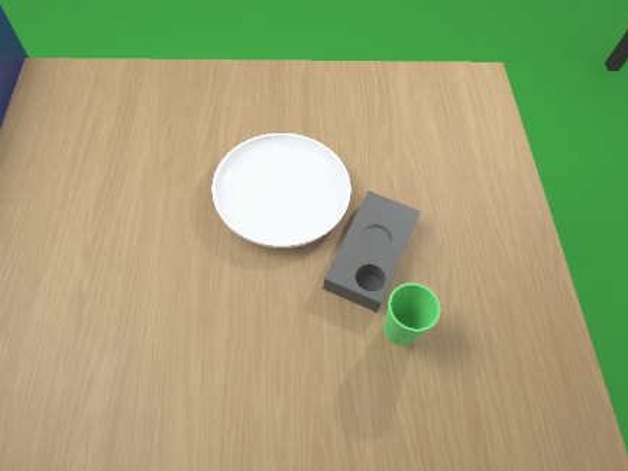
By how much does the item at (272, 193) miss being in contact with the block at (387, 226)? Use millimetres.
approx. 18 millimeters

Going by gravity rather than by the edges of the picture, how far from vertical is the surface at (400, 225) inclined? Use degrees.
approx. 90 degrees

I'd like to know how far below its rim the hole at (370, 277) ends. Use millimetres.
approx. 30 millimeters

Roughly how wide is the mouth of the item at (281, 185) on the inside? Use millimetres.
approx. 208 millimeters

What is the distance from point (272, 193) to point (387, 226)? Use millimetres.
approx. 193 millimeters

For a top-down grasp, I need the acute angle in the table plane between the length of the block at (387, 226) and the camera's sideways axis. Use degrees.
approx. 66 degrees

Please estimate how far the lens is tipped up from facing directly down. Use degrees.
approx. 31 degrees

